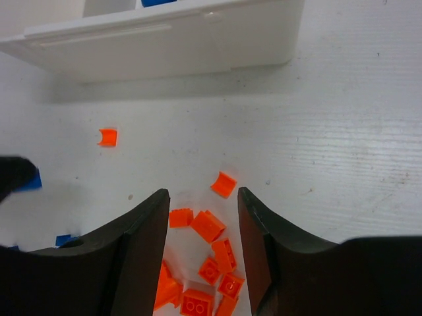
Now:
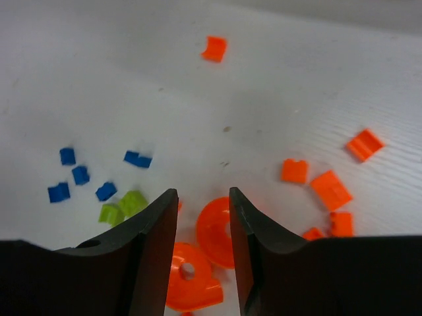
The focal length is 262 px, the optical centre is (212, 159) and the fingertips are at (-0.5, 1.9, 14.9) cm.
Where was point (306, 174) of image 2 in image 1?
[189, 216]
